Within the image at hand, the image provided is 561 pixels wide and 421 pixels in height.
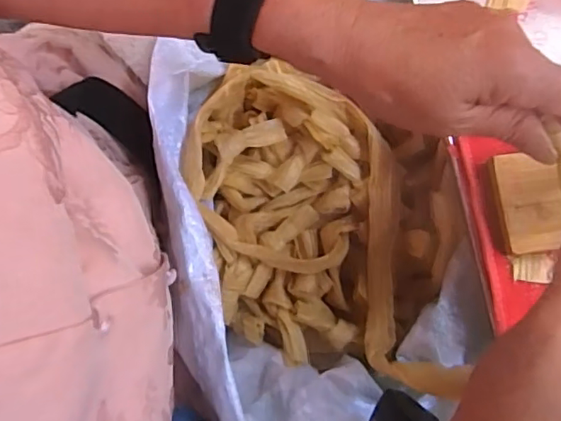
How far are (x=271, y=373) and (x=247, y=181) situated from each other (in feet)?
0.481

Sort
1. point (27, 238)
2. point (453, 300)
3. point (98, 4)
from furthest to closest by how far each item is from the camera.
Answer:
point (453, 300) > point (98, 4) > point (27, 238)

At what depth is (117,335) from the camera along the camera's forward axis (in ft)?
0.926

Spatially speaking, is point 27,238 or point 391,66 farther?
point 391,66

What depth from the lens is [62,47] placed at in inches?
16.98

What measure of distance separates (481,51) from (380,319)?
217mm

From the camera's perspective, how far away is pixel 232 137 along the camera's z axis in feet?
1.395

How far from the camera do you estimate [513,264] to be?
1.078 feet

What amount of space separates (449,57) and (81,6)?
0.608 ft

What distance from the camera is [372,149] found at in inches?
16.37

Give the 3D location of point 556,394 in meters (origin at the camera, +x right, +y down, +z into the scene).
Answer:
(0.111, 0.074, 0.218)

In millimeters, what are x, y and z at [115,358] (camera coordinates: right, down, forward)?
(-78, 71, 279)

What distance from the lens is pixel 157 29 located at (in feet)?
0.972

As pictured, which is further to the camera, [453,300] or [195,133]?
[195,133]

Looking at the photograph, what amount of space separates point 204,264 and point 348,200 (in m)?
0.126

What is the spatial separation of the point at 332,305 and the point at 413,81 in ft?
0.752

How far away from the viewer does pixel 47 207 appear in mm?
222

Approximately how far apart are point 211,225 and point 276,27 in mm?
177

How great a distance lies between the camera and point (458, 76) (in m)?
0.246

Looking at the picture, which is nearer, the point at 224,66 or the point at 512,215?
the point at 512,215

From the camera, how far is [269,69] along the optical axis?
42.0 cm

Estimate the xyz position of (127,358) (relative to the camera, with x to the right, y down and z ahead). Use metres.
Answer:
(-0.075, 0.072, 0.286)

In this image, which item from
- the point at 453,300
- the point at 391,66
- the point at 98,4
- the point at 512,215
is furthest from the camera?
the point at 453,300
